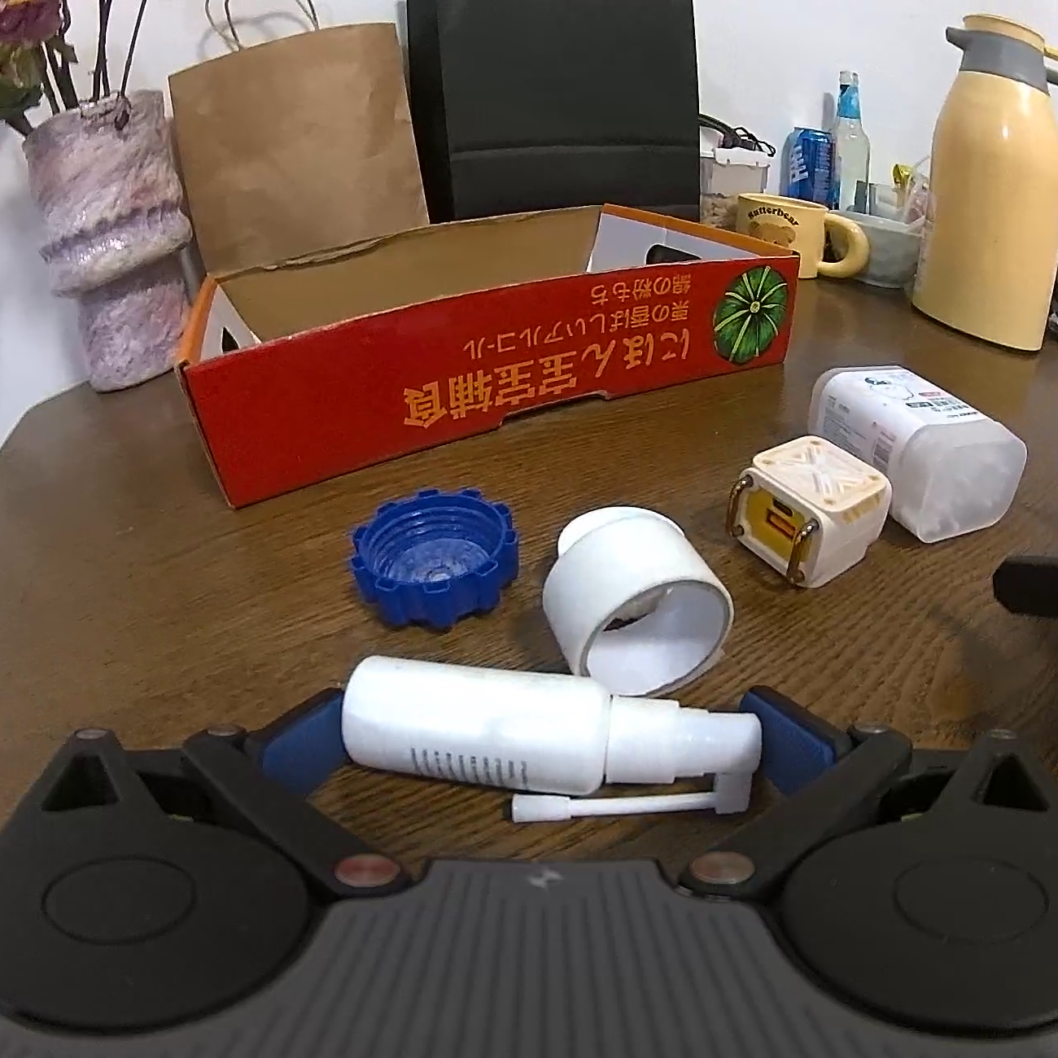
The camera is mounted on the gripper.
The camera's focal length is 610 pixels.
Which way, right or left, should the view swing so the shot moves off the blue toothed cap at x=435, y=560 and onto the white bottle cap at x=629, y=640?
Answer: right
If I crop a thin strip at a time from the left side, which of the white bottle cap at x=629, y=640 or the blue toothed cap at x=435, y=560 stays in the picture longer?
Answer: the white bottle cap
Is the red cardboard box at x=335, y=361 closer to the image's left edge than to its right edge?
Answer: yes
